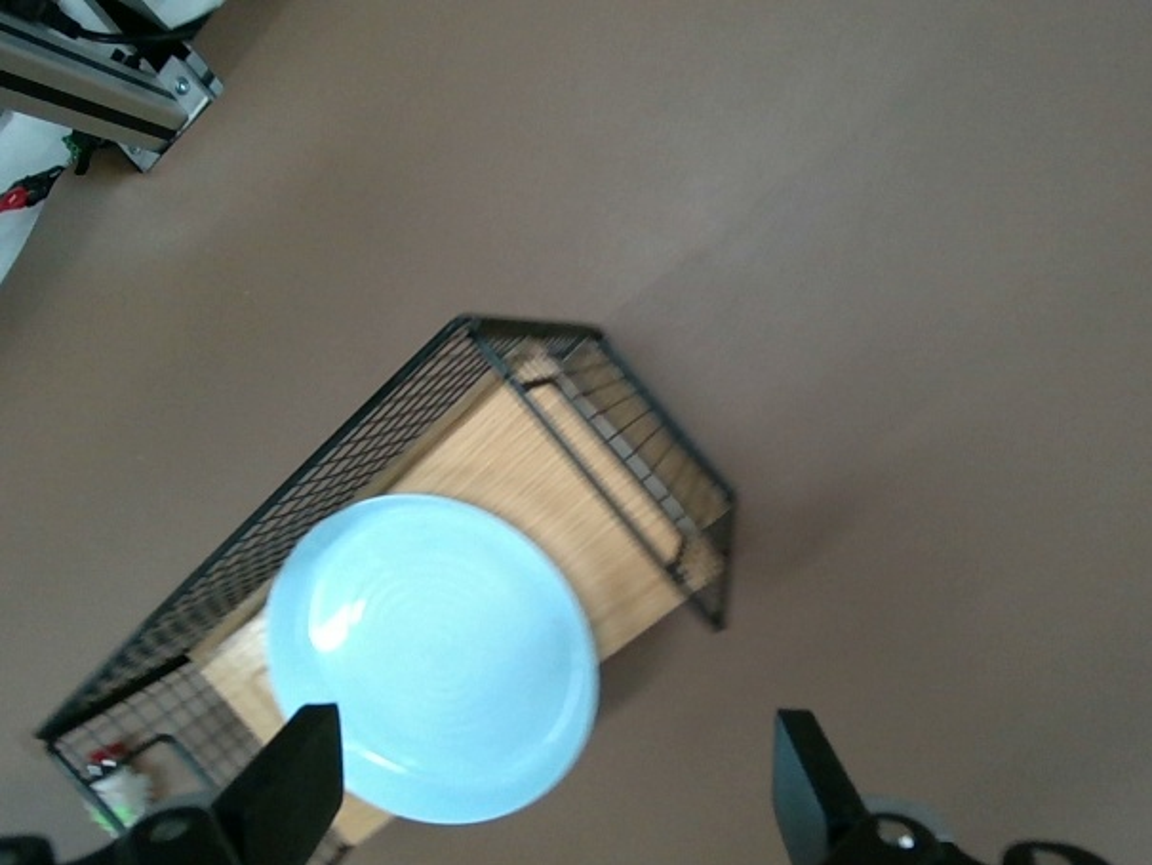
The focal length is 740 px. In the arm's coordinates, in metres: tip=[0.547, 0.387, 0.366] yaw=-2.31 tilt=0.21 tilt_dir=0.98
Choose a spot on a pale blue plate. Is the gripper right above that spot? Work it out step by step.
Pale blue plate: pixel (416, 614)
Spot straight below the gripper: (675, 518)
Gap right in the image ≈ -0.137 m
Gap up in the image ≈ -0.053 m
Image right, in the arm's axes = (cos(yaw), sin(yaw)) = (cos(-2.31), sin(-2.31)) = (-0.674, -0.739)
Image up, in the arm's axes = (-sin(yaw), cos(yaw)) = (0.739, -0.674)
Move = gap right × image right + gap up × image up = -0.137 × (-0.674, -0.739) + (-0.053) × (0.739, -0.674) = (0.053, 0.137) m
New position = tip + move = (0.547, 0.387) + (0.053, 0.137) = (0.600, 0.524) m
Length of the move = √(0.053² + 0.137²) = 0.147 m
Lined up (within 0.02 m)? 0.147 ≥ 0.02, so no
